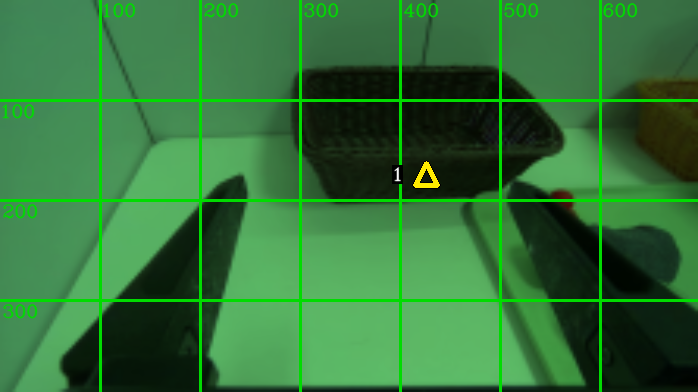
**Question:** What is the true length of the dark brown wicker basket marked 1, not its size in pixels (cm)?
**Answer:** 29.5 centimetres

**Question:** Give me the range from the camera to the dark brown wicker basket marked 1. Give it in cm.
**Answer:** 39.4 centimetres

